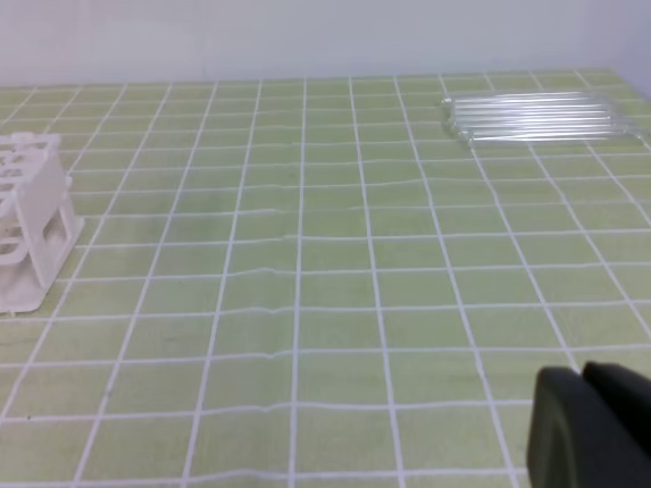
I need to know which of point (590, 306) and the test tube seen at (539, 117) is farther from the camera.

the test tube seen at (539, 117)

Depth reading at point (108, 19)?

approximately 71.6 cm

Say how far the test tube seen at (539, 117) is from point (145, 60).

approximately 40.2 cm

